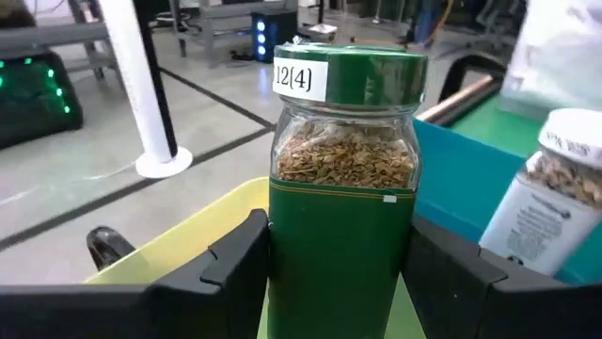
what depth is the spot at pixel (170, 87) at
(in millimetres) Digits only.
2594
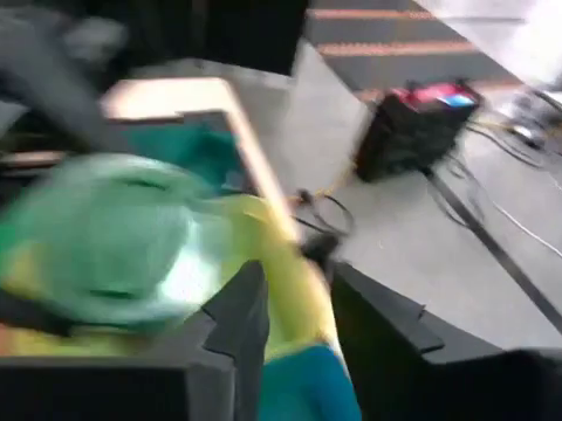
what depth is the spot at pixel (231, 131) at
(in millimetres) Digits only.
454
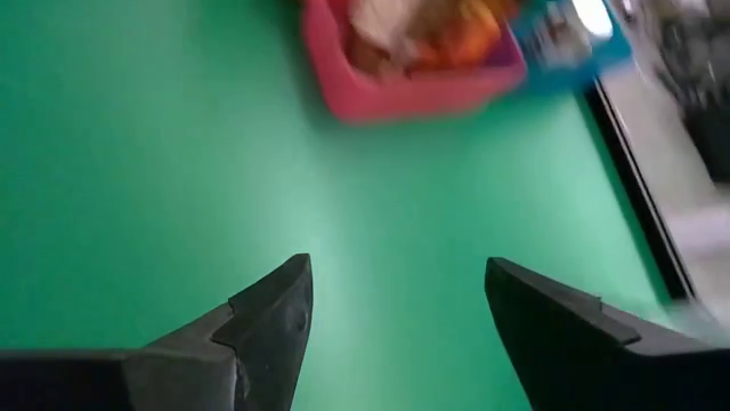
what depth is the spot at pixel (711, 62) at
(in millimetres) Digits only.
2366
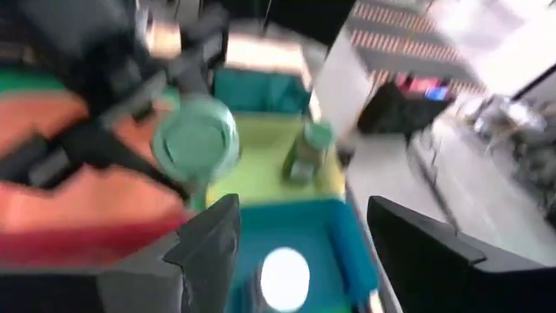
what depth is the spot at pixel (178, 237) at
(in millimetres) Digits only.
71
